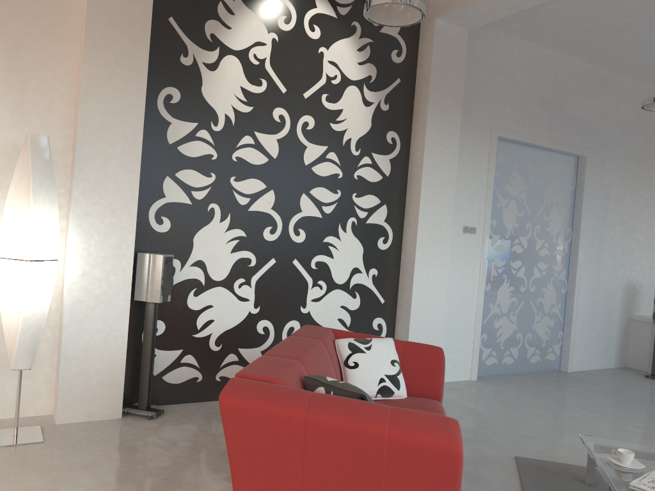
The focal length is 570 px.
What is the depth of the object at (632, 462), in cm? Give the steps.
Edges: (608, 455), (643, 468)
Physical span: about 19.2 cm
Span in the image = sqrt((643 - 608)^2 + (468 - 455)^2) = 37 px
Depth = focal length * physical span / span in the image = 570 * 19.2 / 37 = 295.8 cm
